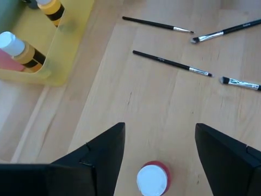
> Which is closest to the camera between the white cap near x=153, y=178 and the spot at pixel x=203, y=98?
The white cap near x=153, y=178 is nearer the lens.
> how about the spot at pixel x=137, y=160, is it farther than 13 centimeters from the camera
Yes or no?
Yes
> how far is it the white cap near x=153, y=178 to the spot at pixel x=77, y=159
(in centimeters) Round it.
Roughly 11 centimeters in a straight line.
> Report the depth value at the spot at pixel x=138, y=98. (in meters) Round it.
0.29 meters or so.
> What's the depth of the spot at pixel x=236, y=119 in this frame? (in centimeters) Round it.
Close to 24 centimeters.
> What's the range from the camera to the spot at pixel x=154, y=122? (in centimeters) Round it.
27 centimeters from the camera.
